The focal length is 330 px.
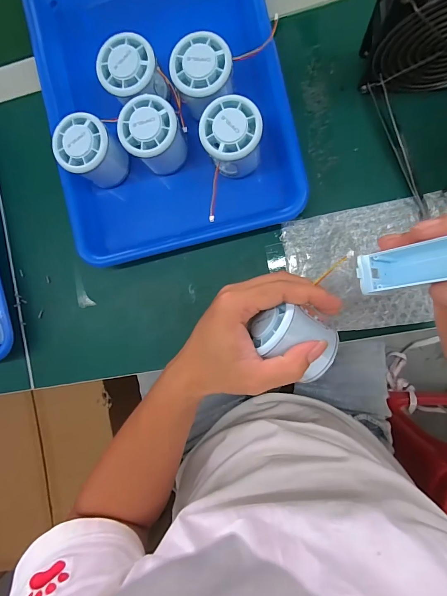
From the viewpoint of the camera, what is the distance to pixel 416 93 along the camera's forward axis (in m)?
0.33

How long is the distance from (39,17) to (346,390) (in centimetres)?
60.4

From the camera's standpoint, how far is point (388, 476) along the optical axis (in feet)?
1.03

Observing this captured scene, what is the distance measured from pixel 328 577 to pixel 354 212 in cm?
30.2

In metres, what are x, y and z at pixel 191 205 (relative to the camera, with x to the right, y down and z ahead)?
(-0.038, -0.108, 0.382)

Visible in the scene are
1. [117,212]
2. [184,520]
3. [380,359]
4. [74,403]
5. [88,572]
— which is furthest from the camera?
[74,403]

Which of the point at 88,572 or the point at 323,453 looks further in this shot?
the point at 323,453

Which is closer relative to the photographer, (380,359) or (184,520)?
(184,520)

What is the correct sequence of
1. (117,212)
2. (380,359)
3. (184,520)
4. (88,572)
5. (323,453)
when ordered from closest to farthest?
(88,572), (184,520), (323,453), (117,212), (380,359)

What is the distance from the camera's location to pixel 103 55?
31.3 cm

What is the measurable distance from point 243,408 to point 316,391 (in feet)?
0.38

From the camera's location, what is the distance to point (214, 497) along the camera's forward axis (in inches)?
12.21

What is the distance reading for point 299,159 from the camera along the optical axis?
32.3 cm

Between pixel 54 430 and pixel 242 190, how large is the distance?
2.275ft

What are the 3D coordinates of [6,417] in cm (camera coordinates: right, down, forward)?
(-56.6, 31.3, 85.7)

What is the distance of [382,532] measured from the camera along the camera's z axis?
0.24 metres

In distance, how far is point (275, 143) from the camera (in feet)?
1.11

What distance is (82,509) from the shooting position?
1.067 ft

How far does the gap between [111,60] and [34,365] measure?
344 mm

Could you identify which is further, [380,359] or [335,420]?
[380,359]

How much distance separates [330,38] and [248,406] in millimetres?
435

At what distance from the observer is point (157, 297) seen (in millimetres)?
377

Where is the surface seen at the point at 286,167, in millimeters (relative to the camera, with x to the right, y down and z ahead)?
(64, -133, 332)
